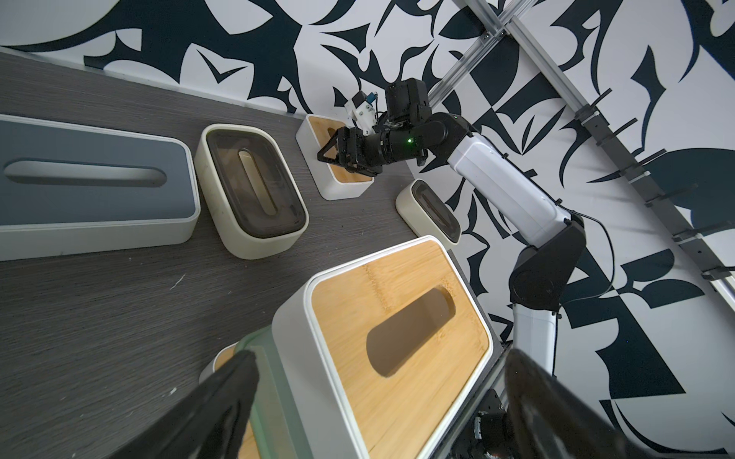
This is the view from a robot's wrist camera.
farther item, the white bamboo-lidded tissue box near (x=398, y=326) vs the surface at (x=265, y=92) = surface at (x=265, y=92)
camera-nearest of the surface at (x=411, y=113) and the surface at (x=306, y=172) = surface at (x=411, y=113)
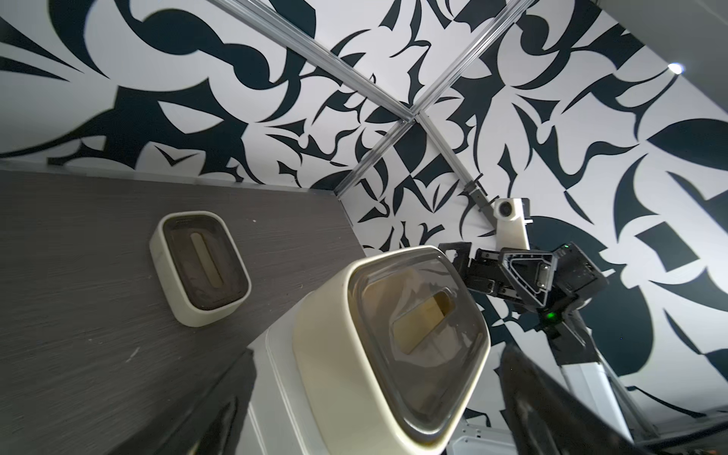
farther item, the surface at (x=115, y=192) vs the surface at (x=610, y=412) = surface at (x=115, y=192)
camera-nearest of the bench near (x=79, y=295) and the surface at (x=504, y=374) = surface at (x=504, y=374)
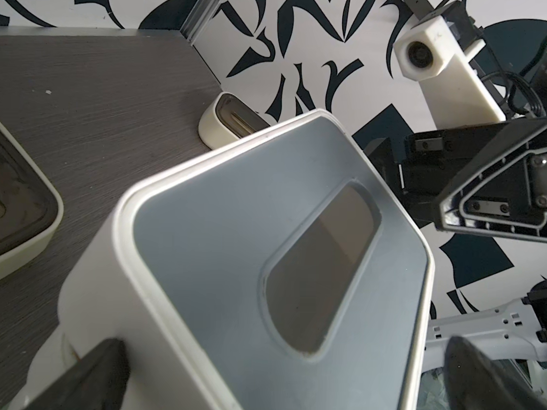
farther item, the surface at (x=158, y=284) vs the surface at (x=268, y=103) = surface at (x=268, y=103)
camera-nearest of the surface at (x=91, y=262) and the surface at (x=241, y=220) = surface at (x=91, y=262)
